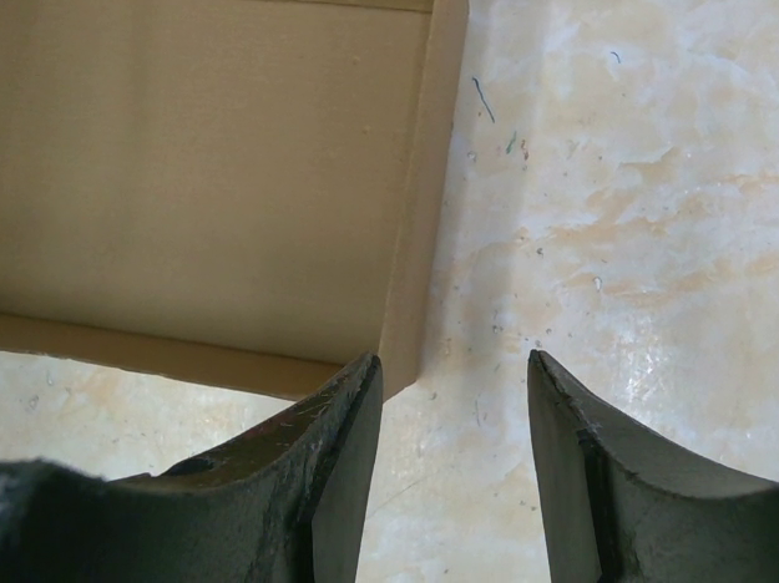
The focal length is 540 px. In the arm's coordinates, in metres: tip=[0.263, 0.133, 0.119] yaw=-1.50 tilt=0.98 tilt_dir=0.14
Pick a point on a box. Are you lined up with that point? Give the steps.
Box: pixel (195, 152)
Going straight down, the gripper lands at: (480, 356)
Gap right in the image ≈ -0.143 m
Gap up in the image ≈ 0.100 m
Image right, in the arm's axes = (cos(yaw), sin(yaw)) = (cos(-1.50), sin(-1.50)) = (0.071, -0.997)
Image up, in the arm's axes = (-sin(yaw), cos(yaw)) = (0.997, 0.071)
Move = gap right × image right + gap up × image up = -0.143 × (0.071, -0.997) + 0.100 × (0.997, 0.071) = (0.090, 0.150) m
New position = tip + move = (0.263, 0.133) + (0.090, 0.150) = (0.353, 0.283) m
Length of the move = √(0.090² + 0.150²) = 0.175 m
Lined up (within 0.02 m)? 0.175 ≥ 0.02, so no
